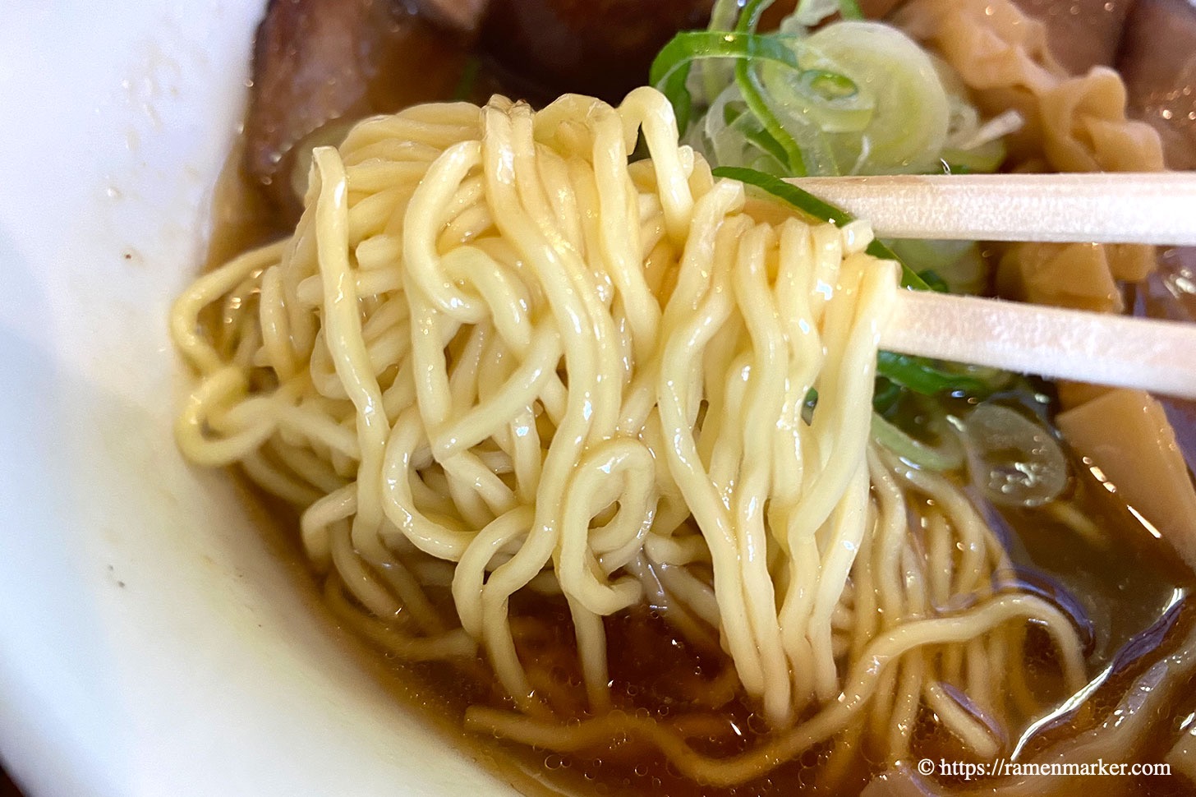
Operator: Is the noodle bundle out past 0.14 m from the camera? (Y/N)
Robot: N.
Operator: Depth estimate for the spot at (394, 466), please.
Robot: The spot at (394, 466) is at a depth of 0.095 m.
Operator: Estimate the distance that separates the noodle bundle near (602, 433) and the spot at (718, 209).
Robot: The segment joining the noodle bundle near (602, 433) and the spot at (718, 209) has a length of 0.021 m.
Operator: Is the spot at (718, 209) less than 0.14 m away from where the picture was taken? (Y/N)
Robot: Y.
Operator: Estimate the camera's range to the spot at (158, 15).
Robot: In camera coordinates, the spot at (158, 15) has a depth of 0.112 m.
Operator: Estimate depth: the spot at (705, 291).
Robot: Looking through the camera, the spot at (705, 291) is about 0.091 m away.
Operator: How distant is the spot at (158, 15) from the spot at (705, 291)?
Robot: The distance from the spot at (705, 291) to the spot at (158, 15) is 0.065 m.
